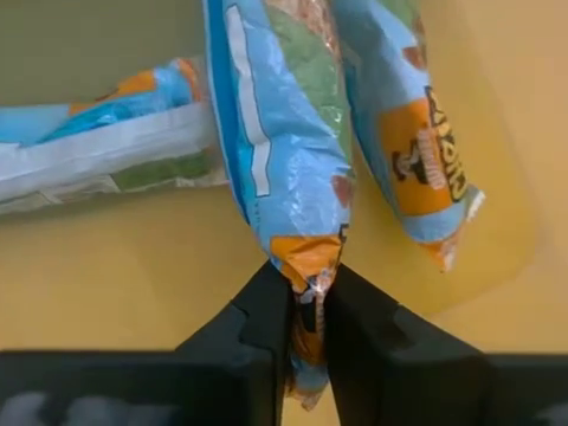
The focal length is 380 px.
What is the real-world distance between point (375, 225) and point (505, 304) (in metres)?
0.059

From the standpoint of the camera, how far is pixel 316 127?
8.3 cm

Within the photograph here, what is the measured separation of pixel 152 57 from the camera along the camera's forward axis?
0.122 metres

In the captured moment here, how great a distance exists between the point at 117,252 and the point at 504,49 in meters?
0.154

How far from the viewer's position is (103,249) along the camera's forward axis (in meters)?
0.127

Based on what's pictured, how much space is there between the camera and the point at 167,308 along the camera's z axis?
131 mm

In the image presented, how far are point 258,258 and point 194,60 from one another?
0.067 m

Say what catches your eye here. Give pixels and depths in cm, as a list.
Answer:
- blue-wrapped bar [288, 130]: 8.3 cm

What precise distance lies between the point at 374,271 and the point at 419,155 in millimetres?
53

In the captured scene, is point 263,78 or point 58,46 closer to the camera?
point 263,78

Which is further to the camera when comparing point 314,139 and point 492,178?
point 492,178

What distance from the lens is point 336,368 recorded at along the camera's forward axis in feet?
0.296

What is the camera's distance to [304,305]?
0.268ft

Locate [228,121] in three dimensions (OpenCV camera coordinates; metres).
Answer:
(-0.013, -0.022, 0.091)

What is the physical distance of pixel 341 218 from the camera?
82mm

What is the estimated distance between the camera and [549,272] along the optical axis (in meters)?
0.146

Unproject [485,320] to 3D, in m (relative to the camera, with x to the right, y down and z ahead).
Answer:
(0.075, 0.040, 0.145)

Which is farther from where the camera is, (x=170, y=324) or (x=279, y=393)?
(x=170, y=324)
